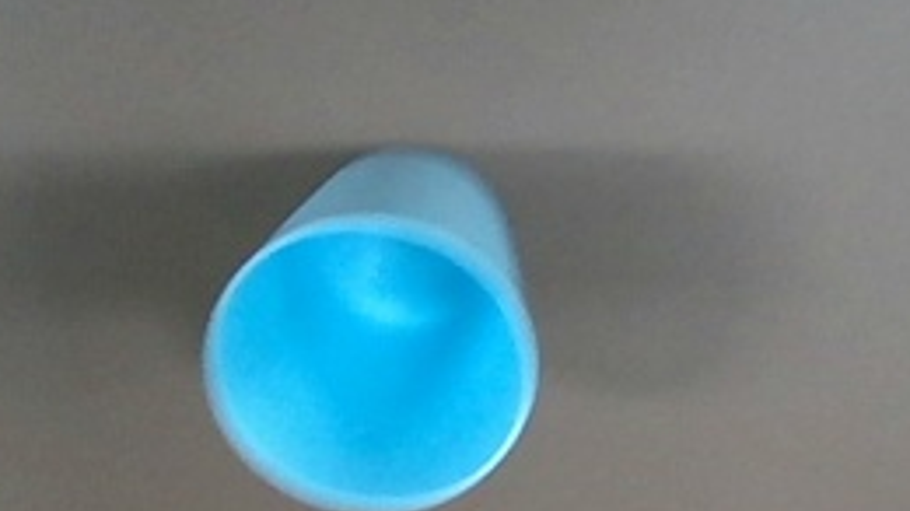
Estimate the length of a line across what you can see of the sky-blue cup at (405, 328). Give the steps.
Actual size ≈ 8.6 cm
Opposite edges: (261, 473), (506, 228)
Size in pixels = √((506 − 261)² + (473 − 228)²) = 346 px
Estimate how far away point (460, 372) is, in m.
0.371
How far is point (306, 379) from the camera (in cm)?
36.3
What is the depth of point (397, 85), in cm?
36.8
